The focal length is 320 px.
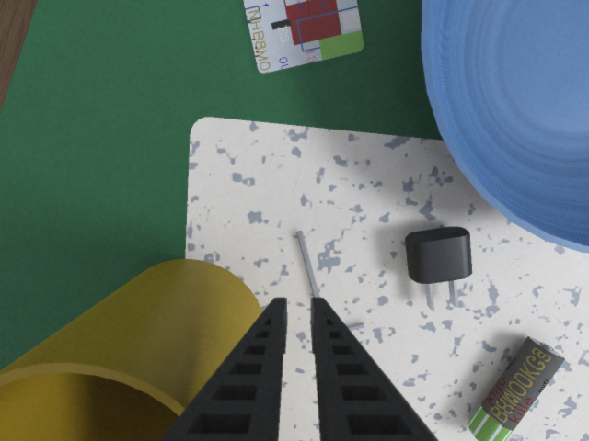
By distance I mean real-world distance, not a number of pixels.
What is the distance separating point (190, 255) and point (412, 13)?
17.0cm

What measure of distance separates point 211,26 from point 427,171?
0.133 meters

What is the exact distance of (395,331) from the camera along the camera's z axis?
184mm

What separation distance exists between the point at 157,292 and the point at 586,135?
0.219 meters

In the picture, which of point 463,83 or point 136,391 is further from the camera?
point 136,391

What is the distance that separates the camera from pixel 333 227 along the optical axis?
0.569 ft

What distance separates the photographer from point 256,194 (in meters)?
0.171

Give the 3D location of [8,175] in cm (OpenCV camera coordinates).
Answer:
(-15.5, -2.4, 17.1)

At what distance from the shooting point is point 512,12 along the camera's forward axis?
0.150 metres

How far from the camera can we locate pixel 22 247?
17.8 cm

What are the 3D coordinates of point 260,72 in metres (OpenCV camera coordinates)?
(-0.017, -0.075, 0.159)

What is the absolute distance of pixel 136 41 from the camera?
15.8 cm

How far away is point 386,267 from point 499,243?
6.3 cm

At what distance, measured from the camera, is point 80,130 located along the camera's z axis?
16.6 cm

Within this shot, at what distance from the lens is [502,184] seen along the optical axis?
0.146 metres

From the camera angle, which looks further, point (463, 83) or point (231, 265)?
point (231, 265)
